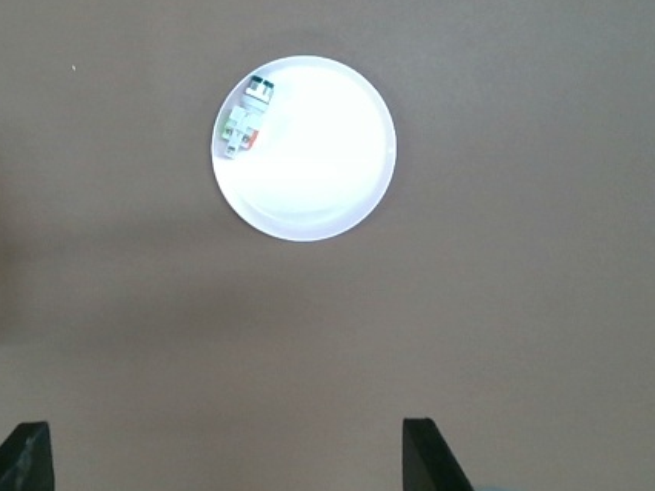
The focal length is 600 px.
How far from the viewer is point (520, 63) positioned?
1.977 ft

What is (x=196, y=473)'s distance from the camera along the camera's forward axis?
670 millimetres

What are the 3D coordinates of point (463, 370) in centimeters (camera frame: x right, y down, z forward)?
(14.3, 13.2, 65.9)

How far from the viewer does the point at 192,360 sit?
0.645m

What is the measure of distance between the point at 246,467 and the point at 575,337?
0.382 m

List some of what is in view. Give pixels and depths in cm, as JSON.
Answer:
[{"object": "plate", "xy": [319, 183], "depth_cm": 61.2}]

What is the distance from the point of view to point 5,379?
2.103ft

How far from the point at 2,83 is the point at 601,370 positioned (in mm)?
700

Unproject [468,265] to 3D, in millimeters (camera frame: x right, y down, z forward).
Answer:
(144, 20, 638)

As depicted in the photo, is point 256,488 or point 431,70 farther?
point 256,488

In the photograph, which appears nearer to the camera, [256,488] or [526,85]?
[526,85]

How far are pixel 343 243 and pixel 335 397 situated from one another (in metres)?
0.170

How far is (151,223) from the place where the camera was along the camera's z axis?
616mm

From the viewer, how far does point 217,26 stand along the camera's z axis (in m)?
0.582

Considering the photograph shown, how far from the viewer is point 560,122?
2.017 feet

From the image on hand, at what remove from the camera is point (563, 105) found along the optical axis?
0.612 m

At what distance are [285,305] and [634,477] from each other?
16.65 inches
